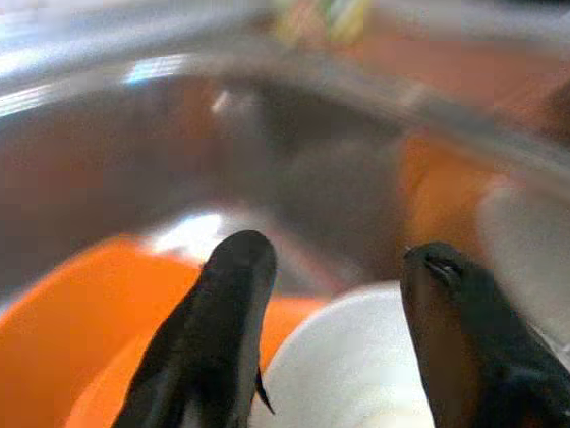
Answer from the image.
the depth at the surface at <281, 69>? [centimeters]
28.9 cm
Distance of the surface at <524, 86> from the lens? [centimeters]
24.7 cm
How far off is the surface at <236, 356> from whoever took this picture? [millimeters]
62 mm
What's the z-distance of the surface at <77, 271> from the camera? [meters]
0.237 m
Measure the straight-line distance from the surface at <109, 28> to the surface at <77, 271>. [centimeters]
19.8 cm
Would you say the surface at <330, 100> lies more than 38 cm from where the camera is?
No
